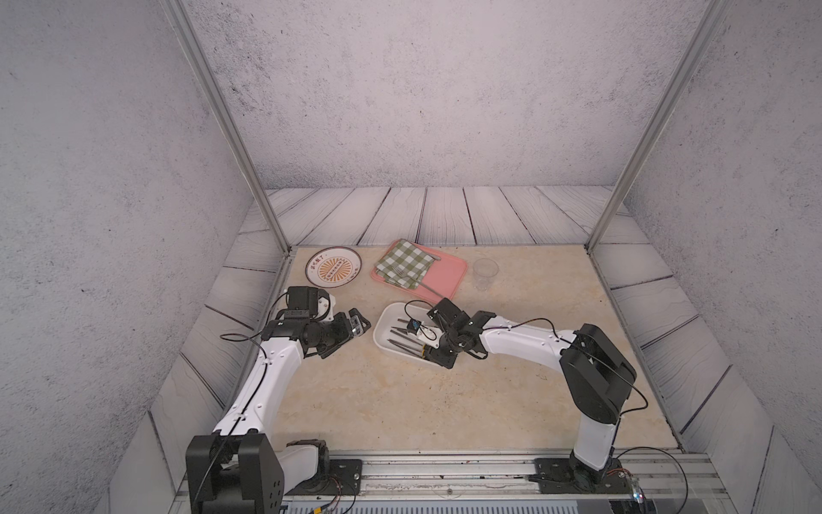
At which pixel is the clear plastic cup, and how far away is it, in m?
(483, 269), 1.118 m
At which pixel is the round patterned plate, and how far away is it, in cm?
(329, 267), 117.4 cm
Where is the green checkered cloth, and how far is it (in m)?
(405, 264), 1.157 m
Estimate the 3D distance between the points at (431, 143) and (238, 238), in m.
0.644
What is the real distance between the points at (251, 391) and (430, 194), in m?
0.819
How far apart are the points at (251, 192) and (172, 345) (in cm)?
53.6
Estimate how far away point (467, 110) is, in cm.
89.8
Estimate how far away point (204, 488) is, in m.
0.396
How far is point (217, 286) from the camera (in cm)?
84.9
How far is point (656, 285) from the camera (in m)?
0.939
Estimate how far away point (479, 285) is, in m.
1.098
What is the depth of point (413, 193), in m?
1.098
